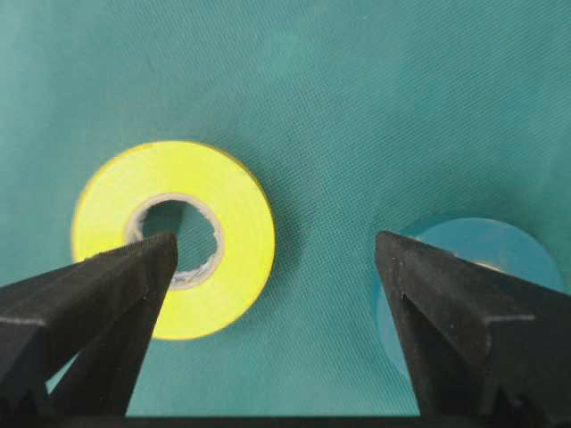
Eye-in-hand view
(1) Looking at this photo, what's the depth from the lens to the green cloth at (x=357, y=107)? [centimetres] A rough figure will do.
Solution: 22
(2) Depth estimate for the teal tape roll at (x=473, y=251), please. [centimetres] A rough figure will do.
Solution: 22
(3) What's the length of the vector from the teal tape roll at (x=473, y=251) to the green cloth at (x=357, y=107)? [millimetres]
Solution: 69
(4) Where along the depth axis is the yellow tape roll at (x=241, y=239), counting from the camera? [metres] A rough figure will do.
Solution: 0.21
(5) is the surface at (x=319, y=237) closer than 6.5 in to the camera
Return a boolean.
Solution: False
